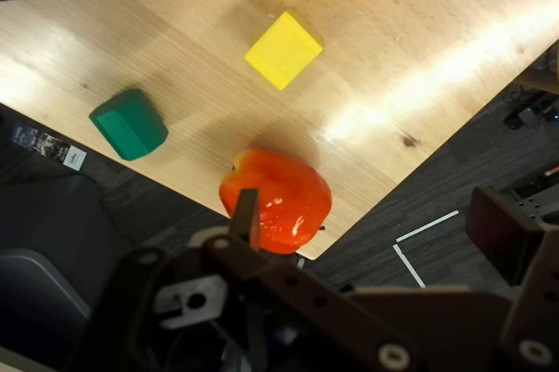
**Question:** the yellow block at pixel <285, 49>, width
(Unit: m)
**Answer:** Approx. 0.041 m

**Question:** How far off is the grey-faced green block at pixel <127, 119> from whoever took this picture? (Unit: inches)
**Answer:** Approx. 10.5 in

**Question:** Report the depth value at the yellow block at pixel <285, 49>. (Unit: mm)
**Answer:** Approx. 253 mm

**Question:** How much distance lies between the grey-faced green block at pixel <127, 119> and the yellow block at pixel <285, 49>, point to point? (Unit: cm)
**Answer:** Approx. 12.1 cm

